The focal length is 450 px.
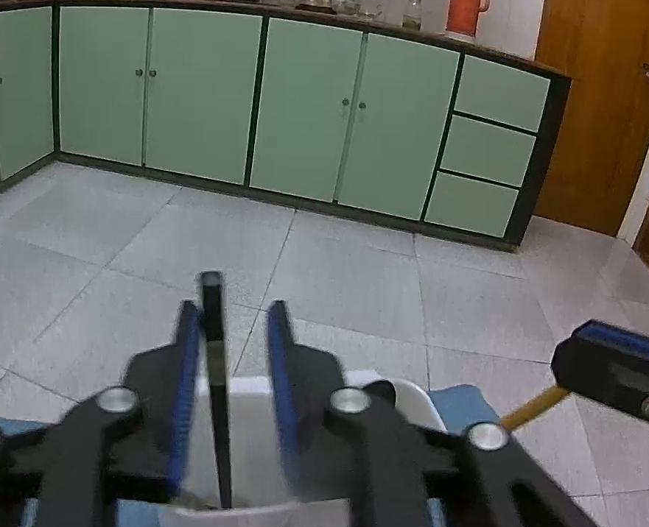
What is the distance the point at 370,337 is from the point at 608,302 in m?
1.185

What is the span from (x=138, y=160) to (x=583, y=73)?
223.0 centimetres

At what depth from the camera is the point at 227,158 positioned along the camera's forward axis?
174.5 cm

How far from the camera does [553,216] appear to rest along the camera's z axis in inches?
91.80

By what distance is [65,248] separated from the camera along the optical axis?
4.178 feet

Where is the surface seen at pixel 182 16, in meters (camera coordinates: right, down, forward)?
(-0.505, -0.922, 1.449)

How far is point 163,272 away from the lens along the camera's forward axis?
1.295 metres

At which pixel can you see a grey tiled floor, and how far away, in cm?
(157, 255), 136.1 cm

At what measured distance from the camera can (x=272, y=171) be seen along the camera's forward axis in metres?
1.759

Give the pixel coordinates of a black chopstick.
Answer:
(216, 387)

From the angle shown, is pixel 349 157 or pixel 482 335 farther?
pixel 349 157

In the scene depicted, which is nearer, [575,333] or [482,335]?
[575,333]

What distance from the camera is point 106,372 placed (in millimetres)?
929

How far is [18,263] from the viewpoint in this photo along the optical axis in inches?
45.31

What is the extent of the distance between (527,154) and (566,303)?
1.948 feet

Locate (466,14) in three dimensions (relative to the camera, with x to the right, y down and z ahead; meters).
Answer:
(0.569, -0.882, 1.437)

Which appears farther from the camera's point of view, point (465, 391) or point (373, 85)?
point (373, 85)

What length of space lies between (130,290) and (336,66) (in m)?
1.039

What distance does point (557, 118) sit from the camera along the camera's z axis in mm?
1533
